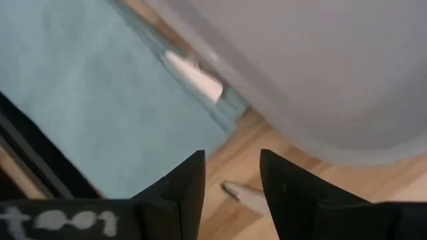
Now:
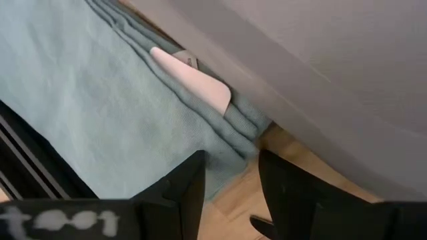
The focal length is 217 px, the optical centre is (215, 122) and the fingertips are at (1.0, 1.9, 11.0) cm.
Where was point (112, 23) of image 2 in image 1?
[134, 29]
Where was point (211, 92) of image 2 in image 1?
[208, 86]
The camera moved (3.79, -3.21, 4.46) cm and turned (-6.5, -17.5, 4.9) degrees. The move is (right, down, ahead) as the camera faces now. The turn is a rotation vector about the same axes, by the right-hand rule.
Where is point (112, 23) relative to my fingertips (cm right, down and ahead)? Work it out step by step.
Same point in image 1: (134, 29)
Lens distortion: small
Without the rotation = (134, 29) rotated by (6.5, 17.5, -4.9) degrees = (193, 10)
Shift in x = 193 - 112 = 81 px
Pixels from centre = 193 - 215 = -22 px
Depth = (focal length * move right - pixels from centre * move ahead) / shift = (217 * 3.79 - (-22) * 4.46) / 81 = (822.43 - (-98.12)) / 81 = 920.55 / 81 = 11.4 cm
Right of the camera = (x - centre x) * depth / focal length = (112 - 215) * 11.4 / 217 = -5.4 cm
Down from the camera = (y - centre y) * depth / focal length = (23 - 122) * 11.4 / 217 = -5.2 cm
Offset = (right, down, depth) - fingertips = (-5.4, -5.2, 11.4) - (1.0, 1.9, 11.0) = (-6.4, -7.1, 0.4) cm
Between the fingers? no
